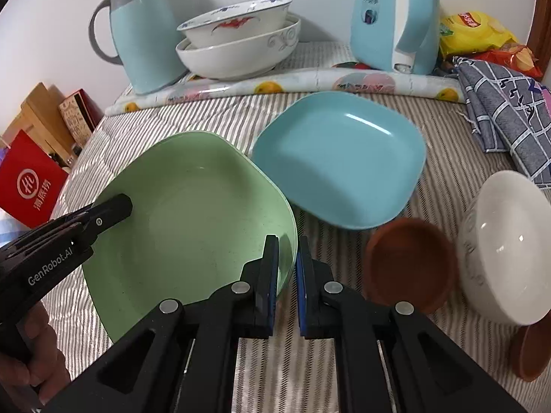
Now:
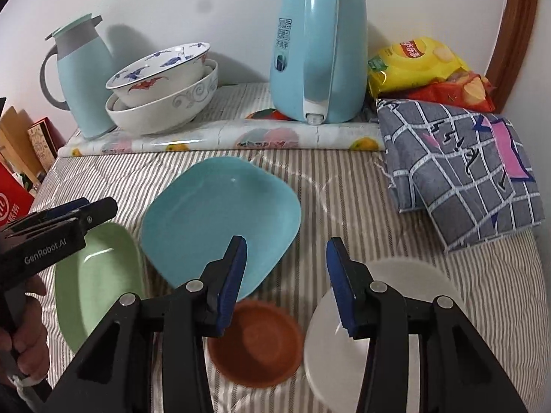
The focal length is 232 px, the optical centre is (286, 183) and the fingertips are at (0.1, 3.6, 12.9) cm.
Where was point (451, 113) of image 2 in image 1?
[512, 74]
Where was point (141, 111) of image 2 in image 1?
[227, 50]
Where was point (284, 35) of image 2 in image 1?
out of view
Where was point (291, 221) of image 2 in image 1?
[415, 153]
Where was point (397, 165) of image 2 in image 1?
[480, 111]
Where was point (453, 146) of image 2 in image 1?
[517, 101]
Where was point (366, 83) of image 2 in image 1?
[438, 44]
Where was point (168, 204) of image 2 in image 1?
[279, 136]
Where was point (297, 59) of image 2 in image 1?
[387, 14]
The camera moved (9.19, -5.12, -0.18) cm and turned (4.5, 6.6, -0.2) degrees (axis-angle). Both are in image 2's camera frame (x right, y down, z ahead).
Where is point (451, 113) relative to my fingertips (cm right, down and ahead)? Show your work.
In image 1: (512, 74)
Lens distortion: too large to triangulate
Depth: about 22.6 cm
Right of the camera: about 20.7 cm
Down from the camera: about -8.8 cm
From the fingertips = (right, down, depth) - fingertips = (20.7, -8.8, 22.6) - (0.1, 3.6, 12.9) = (20.6, -12.4, 9.7) cm
Between the fingers? no
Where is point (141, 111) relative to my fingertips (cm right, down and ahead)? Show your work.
In image 1: (227, 50)
Lens distortion: too large to triangulate
Depth: about 24.1 cm
Right of the camera: about -18.4 cm
Down from the camera: about -9.2 cm
From the fingertips = (right, down, depth) - fingertips = (-18.4, -9.2, 24.1) - (0.1, 3.6, 12.9) = (-18.5, -12.8, 11.2) cm
Between the fingers? no
